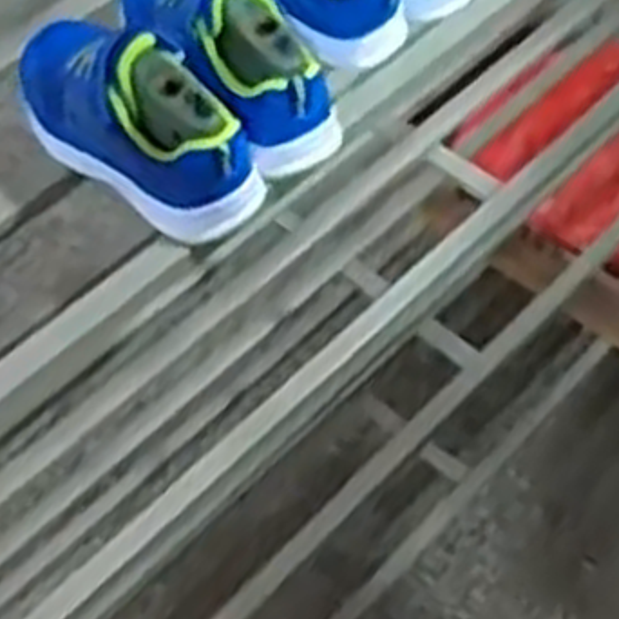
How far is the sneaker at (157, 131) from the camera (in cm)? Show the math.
Edge pixels: (26, 44), (260, 206)
Physical size parallel to the image plane ≈ 15.5 cm
Size in pixels = √((260 - 26)² + (206 - 44)²) = 285 px
Focal length ≈ 1360 px
Depth = focal length · physical size / size in pixels = 1360 · 15.5 / 285 = 74.0 cm
